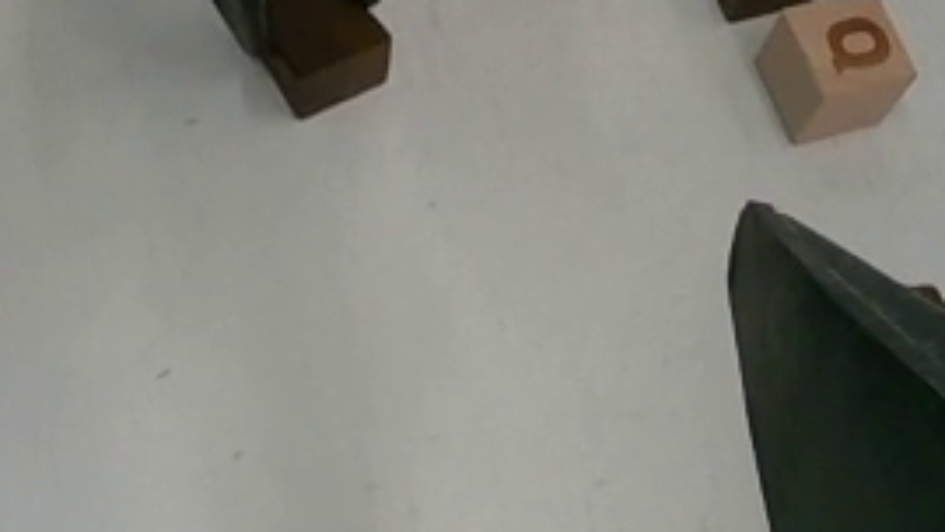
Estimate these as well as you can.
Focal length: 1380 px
### Does the lettered cube at (834,68) appear somewhere other than left of the photo's centre?
yes

### If this photo were rotated a quarter turn anticlockwise, which part would the lettered cube at (834,68) end up in, top or bottom?
top

